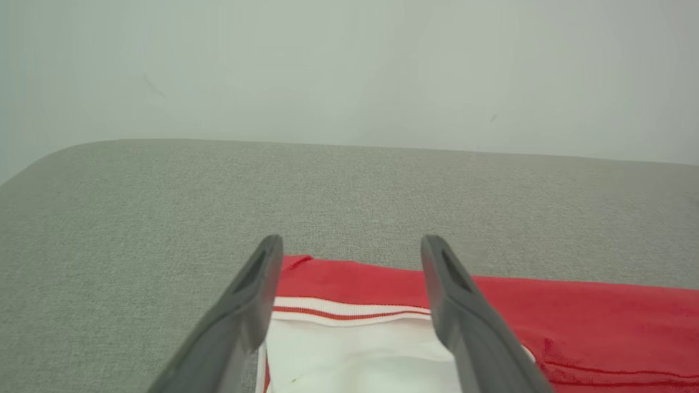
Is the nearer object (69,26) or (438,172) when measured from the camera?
(438,172)

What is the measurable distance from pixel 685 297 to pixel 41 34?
0.806 m

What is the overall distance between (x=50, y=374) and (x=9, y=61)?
577 millimetres

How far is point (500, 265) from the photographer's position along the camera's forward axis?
10.34 inches

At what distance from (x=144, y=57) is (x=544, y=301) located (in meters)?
0.604

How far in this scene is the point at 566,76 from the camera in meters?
0.602

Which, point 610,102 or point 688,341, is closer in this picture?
point 688,341

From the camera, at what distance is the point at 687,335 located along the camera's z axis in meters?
0.216

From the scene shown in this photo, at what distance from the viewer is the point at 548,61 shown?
58.6 centimetres

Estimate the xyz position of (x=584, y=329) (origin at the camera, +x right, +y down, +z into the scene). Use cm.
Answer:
(14.7, 8.3, 21.2)

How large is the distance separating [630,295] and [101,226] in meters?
0.401

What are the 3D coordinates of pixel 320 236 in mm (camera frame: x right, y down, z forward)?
(-24, 32, 275)

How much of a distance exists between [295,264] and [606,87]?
67.5 cm

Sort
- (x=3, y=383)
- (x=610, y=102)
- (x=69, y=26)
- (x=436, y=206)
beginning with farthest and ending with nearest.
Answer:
(x=610, y=102), (x=69, y=26), (x=436, y=206), (x=3, y=383)

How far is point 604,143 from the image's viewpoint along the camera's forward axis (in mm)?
679

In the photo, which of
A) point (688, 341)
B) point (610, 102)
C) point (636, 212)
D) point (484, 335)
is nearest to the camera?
point (484, 335)

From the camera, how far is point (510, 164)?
1.437 ft

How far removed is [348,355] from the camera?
17.8 centimetres

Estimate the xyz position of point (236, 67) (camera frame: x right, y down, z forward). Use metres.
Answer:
(-0.176, -0.201, 0.548)

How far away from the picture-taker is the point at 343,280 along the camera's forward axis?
0.714 ft

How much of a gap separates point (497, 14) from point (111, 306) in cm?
60.9

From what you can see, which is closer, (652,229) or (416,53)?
(652,229)

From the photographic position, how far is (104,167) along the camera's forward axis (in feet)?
1.179
